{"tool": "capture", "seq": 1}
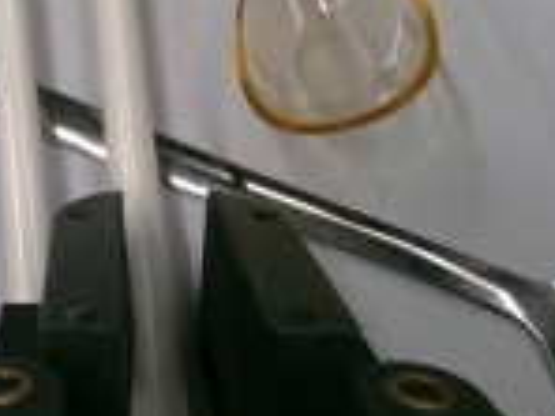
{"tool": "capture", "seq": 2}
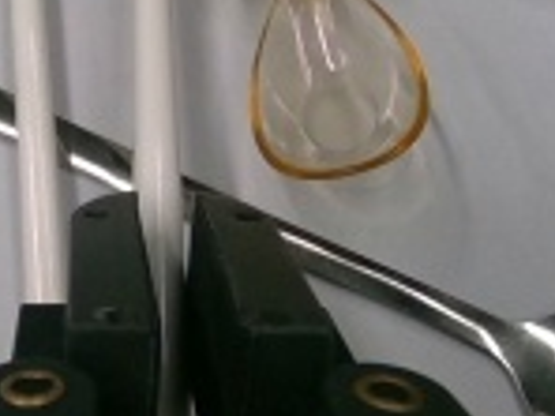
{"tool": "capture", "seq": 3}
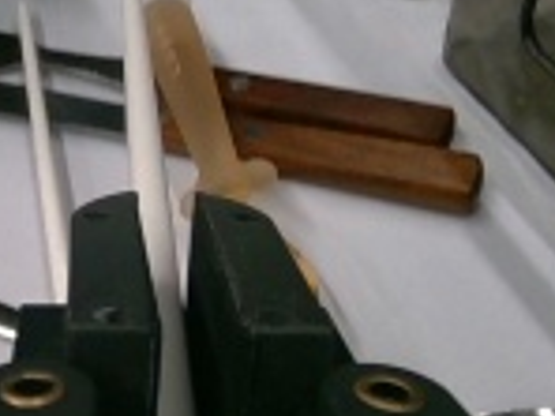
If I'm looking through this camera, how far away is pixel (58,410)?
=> Roughly 62 millimetres.
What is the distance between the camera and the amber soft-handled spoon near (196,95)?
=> I'd estimate 231 millimetres.
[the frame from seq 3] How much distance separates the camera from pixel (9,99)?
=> About 258 millimetres from the camera.
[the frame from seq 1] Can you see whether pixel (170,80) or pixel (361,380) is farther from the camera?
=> I think pixel (170,80).
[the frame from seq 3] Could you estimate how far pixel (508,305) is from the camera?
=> It's about 213 millimetres away.
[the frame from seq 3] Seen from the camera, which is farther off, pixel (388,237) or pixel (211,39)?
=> Pixel (211,39) is further away.
